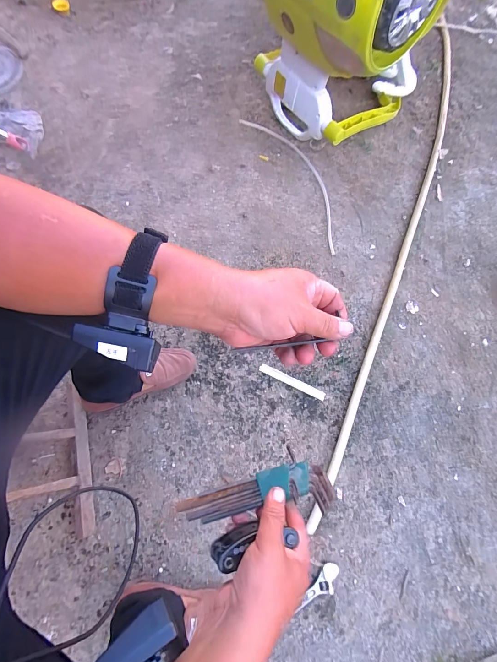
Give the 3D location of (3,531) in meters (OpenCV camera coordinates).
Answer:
(-0.246, 0.201, 0.299)

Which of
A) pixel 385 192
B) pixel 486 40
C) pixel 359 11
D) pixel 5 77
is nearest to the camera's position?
pixel 359 11

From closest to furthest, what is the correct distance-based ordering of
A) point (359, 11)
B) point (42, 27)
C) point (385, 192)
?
point (359, 11), point (385, 192), point (42, 27)

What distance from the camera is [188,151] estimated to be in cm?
103.7

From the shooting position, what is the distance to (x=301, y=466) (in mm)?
372

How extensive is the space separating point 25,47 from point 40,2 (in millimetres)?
356

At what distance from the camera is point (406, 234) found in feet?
2.919

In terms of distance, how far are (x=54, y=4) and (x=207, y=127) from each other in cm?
98.5

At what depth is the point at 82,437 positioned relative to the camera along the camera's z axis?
684 millimetres

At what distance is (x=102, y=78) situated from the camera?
3.803 feet

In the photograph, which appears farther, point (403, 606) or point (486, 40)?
point (486, 40)

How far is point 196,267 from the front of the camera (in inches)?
10.35

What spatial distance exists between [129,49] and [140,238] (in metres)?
1.449

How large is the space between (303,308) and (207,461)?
552 millimetres

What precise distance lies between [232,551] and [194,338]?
1.835 feet

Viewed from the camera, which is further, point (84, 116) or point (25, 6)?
point (25, 6)

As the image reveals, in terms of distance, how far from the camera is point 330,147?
0.975 metres

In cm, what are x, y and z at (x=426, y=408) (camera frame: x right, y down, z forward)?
(43.0, 19.0, 74.7)

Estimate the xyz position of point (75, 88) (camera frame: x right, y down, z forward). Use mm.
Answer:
(-637, -886, 1152)

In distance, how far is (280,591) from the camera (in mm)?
253

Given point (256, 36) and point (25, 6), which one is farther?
point (25, 6)

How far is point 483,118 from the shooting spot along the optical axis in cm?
98.8

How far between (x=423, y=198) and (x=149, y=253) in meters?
0.939
